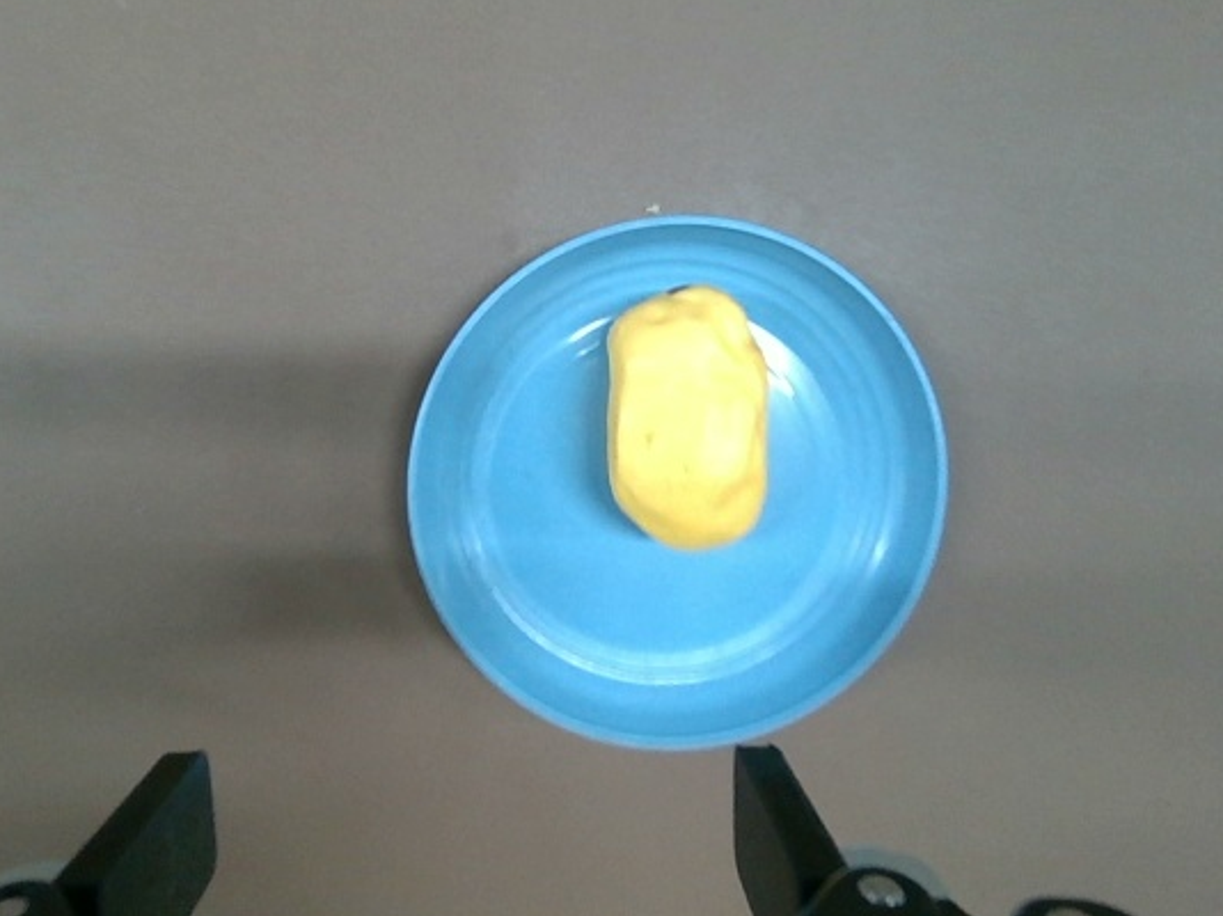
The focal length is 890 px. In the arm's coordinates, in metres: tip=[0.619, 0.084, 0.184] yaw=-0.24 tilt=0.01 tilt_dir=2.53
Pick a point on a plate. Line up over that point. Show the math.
Plate: at (621, 635)
Where the gripper would land: (503, 548)
Gap right in the image: about 0.045 m
Gap up in the image: about -0.035 m
Image right, in the arm's axes = (cos(yaw), sin(yaw)) = (cos(-0.24), sin(-0.24)) = (0.971, -0.238)
Image up, in the arm's axes = (-sin(yaw), cos(yaw)) = (0.238, 0.971)
Move = gap right * image right + gap up * image up = 0.045 * (0.971, -0.238) + (-0.035) * (0.238, 0.971) = (0.035, -0.045) m
Target = tip + move = (0.619, 0.084) + (0.035, -0.045) = (0.654, 0.039) m
Distance to move = sqrt(0.035^2 + (-0.045)^2) = 0.057 m
Lined up before the move (within 0.02 m)? 0.057 >= 0.02, so no
